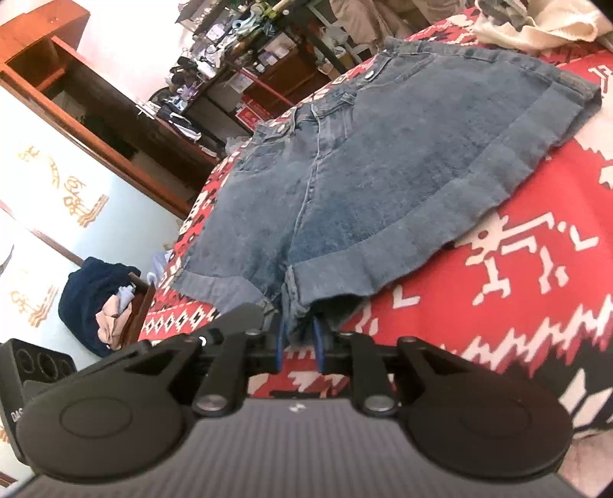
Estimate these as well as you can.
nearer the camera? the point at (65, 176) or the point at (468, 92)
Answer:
The point at (468, 92).
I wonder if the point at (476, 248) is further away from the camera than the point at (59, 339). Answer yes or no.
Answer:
No.
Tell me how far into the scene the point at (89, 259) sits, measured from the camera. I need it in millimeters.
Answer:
Roughly 1138 millimetres.
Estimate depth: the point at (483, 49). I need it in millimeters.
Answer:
Roughly 187 millimetres.
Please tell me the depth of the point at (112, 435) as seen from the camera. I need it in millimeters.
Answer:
Roughly 38 millimetres.
